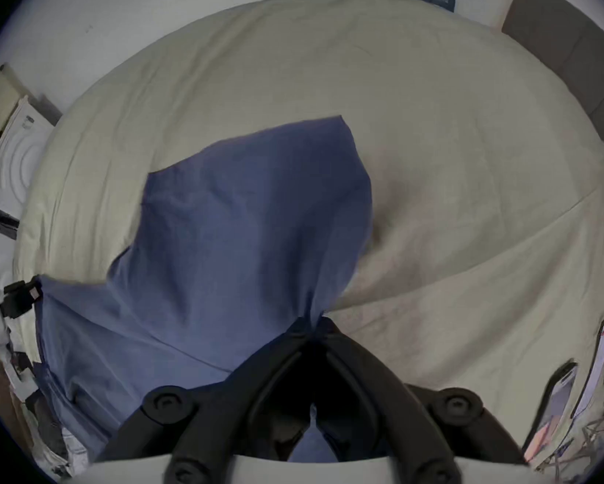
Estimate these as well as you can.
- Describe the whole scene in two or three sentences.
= A piece of blue cloth lies partly spread over a pale beige covered surface, with a black gripper reaching in from the bottom edge and touching the cloth. Another dark device is at the left edge by the cloth, and some slim objects that look like phones are at the lower right. Assorted clutter is visible at the lower left.
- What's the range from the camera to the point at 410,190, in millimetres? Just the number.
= 129
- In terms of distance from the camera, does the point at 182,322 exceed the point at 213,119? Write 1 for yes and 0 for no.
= 0
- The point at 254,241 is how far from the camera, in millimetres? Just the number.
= 133
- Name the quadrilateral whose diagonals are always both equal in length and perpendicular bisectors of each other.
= It is a square.
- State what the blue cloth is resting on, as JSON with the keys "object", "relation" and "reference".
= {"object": "blue cloth", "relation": "on", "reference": "beige covered surface"}
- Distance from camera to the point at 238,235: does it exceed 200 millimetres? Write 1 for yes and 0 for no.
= 0
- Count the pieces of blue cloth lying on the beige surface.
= One
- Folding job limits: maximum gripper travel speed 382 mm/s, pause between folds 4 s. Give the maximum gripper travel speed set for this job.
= 382 mm/s
